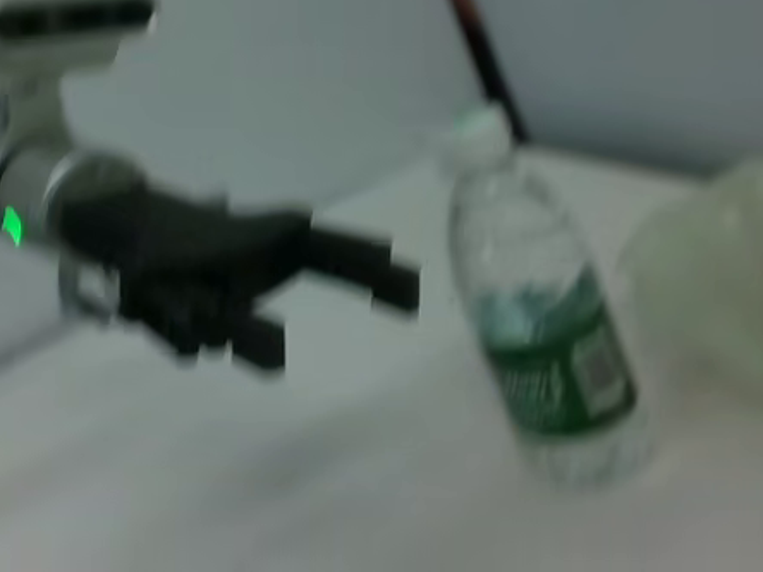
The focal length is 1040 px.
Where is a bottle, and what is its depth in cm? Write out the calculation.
Pixel: (526, 275)
Edge pixels: (464, 124), (606, 479)
Size in the image = √((606 - 464)² + (479 - 124)²) = 382 px
Real size ≈ 17.2 cm
Distance = focal length · real size / size in the image = 1040 · 17.2 / 382 = 46.8 cm
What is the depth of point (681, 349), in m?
0.538
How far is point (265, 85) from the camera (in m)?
0.914
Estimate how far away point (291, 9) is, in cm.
90.9
